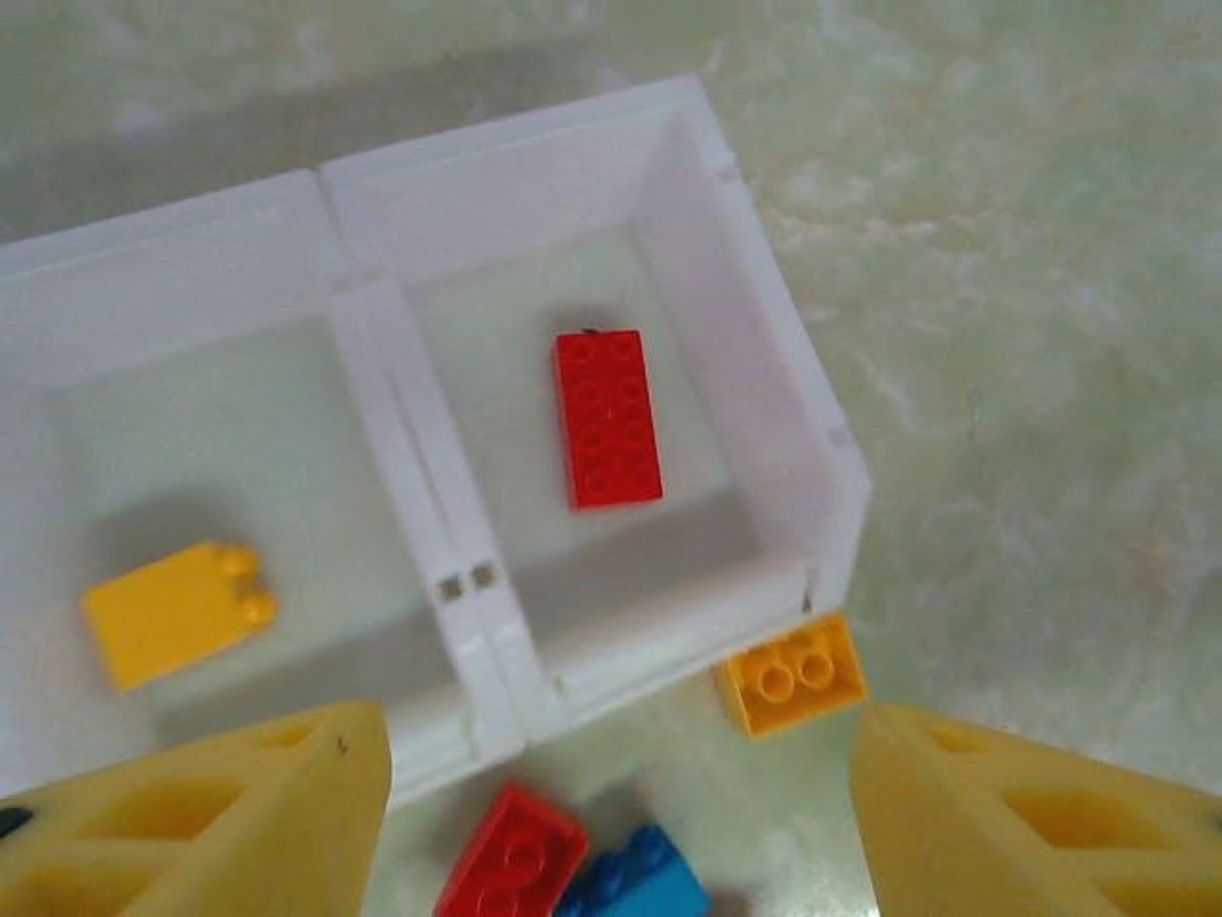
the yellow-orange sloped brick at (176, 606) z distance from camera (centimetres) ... 22.4
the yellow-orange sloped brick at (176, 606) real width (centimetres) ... 3.2
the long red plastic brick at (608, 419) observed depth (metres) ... 0.269
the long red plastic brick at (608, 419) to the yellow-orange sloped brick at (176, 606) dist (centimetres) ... 14.9
